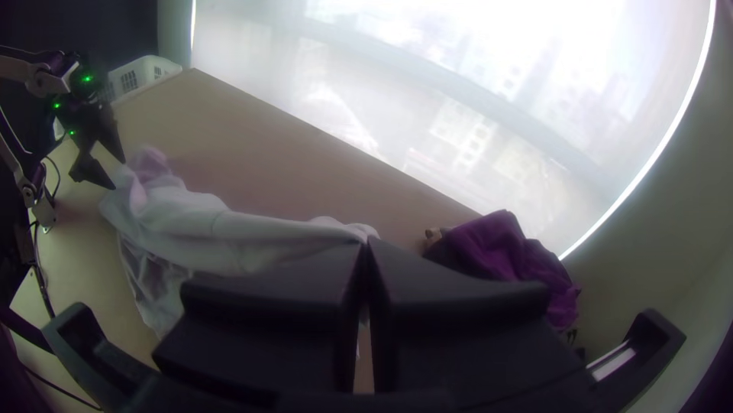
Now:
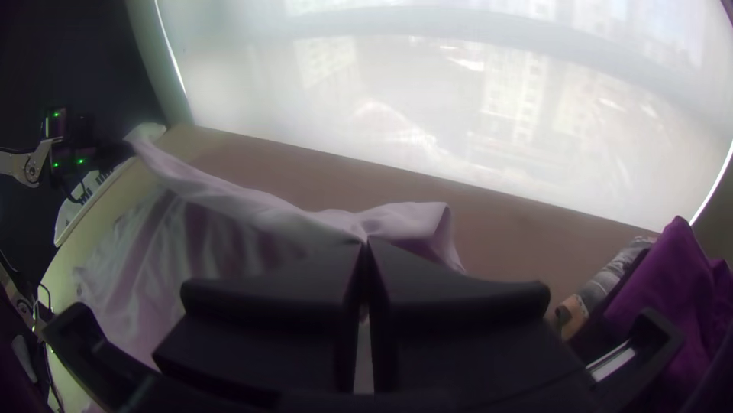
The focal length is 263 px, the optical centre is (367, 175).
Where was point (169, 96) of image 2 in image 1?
[174, 37]
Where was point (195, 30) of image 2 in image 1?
out of view
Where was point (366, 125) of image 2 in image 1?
[338, 117]
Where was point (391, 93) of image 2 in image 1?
[363, 102]
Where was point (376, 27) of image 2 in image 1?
[369, 59]
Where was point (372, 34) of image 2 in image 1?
[365, 61]
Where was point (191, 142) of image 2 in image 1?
[211, 89]
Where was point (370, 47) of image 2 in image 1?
[361, 69]
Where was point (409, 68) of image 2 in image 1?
[380, 91]
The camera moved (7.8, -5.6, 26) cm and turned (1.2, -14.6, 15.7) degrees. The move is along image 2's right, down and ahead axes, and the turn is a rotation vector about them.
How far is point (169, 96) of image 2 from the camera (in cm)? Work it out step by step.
In image 1: (174, 37)
Lens distortion: too large to triangulate
Estimated depth ≈ 104.4 cm
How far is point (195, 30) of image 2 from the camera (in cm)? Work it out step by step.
In image 1: out of view, so can't triangulate
Estimated depth ≈ 64.7 cm
